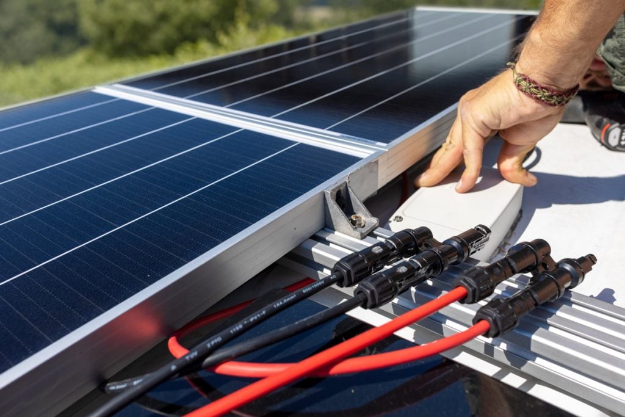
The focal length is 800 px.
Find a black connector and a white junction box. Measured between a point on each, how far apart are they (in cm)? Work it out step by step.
Black connector: pixel (422, 267), depth ≈ 57.1 cm
White junction box: pixel (463, 209), depth ≈ 71.9 cm
Offset across the image ≈ 7.1 cm
Depth offset = 71.9 - 57.1 = 14.8 cm
Straight-line distance = √(offset across the image² + depth offset²) = √(7.1² + 14.8²) = 16.4 cm
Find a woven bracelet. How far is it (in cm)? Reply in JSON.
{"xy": [541, 90], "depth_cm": 70.4}
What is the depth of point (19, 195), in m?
0.69
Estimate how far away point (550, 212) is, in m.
0.77
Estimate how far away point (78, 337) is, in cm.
51.5
